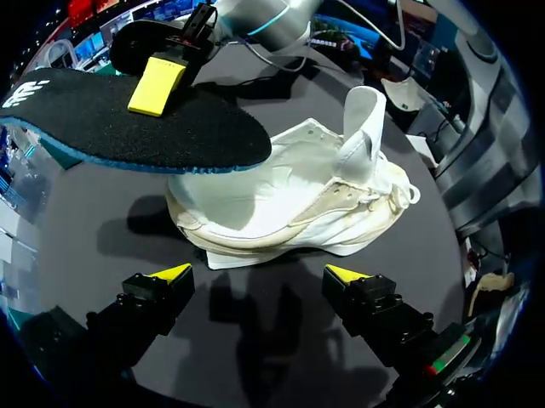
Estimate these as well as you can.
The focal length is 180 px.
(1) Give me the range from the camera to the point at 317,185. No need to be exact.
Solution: Around 7 in.
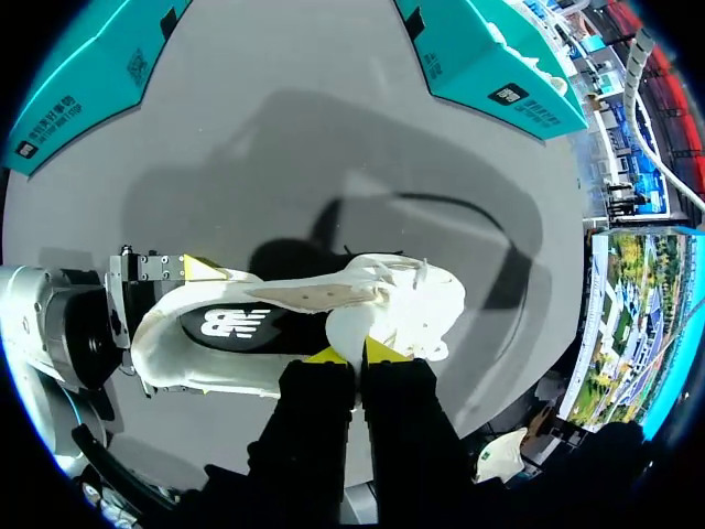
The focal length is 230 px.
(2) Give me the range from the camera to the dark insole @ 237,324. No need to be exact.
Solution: Around 7 in.
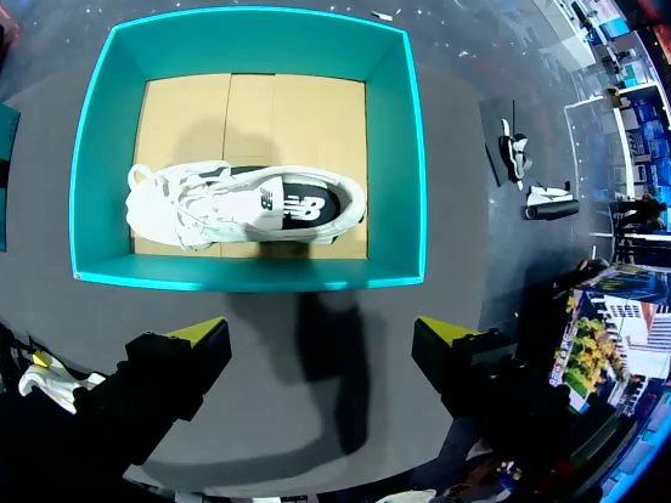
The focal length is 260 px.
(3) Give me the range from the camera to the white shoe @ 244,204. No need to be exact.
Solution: Around 9 in.
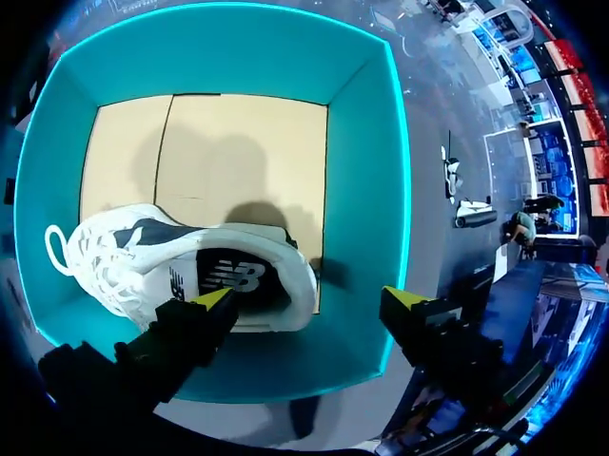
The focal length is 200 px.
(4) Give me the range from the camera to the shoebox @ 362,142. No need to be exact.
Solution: Around 7 in.
